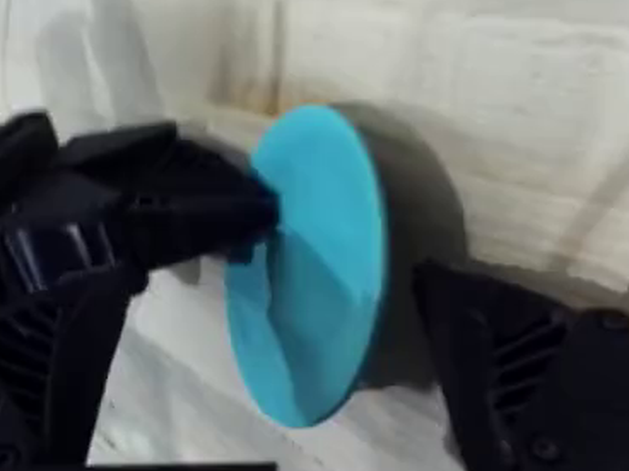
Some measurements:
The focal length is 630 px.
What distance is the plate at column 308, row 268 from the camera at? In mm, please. About 227 mm.
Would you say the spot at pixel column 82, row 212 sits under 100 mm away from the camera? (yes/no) No
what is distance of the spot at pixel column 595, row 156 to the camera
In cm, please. 18.1 cm from the camera.
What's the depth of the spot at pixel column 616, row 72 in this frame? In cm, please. About 17.5 cm from the camera.
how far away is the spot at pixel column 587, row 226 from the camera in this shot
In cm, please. Its depth is about 18.5 cm.
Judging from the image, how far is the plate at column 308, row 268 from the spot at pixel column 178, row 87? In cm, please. Approximately 12.5 cm.
